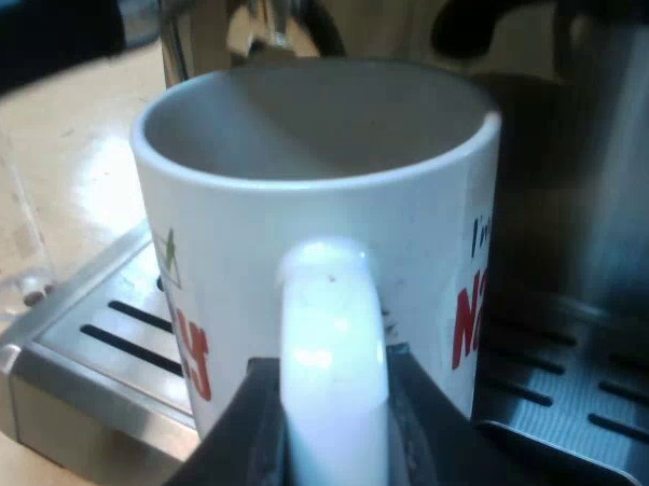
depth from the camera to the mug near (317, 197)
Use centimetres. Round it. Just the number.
12

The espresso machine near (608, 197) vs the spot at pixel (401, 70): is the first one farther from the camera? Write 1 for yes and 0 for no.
1

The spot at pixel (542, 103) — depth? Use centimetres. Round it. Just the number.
22

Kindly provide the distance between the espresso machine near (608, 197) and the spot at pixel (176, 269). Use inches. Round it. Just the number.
6

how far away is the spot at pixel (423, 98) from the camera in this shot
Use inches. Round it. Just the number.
7

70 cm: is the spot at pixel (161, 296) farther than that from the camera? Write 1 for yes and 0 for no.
0

